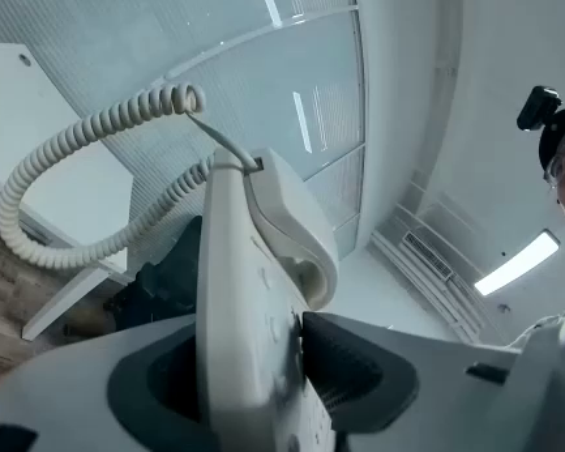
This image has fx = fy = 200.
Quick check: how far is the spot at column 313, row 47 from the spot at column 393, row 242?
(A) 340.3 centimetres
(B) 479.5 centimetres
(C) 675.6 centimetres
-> (A)
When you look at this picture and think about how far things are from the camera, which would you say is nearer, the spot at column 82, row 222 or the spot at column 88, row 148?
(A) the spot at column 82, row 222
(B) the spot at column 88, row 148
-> (A)
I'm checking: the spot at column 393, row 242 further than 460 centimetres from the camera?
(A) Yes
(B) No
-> (B)
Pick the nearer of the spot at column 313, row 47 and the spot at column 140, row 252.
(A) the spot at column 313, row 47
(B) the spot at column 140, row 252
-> (A)
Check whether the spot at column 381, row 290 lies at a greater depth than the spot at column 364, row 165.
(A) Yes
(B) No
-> (A)
